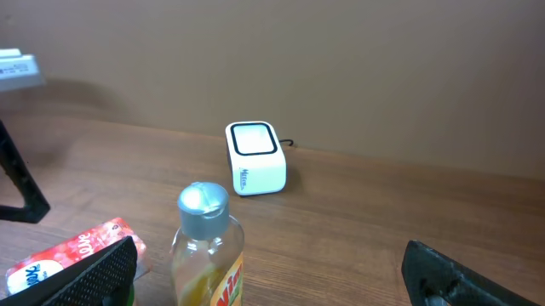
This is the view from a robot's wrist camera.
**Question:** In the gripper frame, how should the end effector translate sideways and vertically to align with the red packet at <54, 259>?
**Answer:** left: 14.7 centimetres / down: 7.3 centimetres

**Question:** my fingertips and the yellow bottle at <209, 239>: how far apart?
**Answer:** roughly 8.7 centimetres

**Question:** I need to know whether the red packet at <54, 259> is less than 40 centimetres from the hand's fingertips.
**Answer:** yes

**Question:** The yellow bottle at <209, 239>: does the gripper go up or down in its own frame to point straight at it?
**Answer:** down

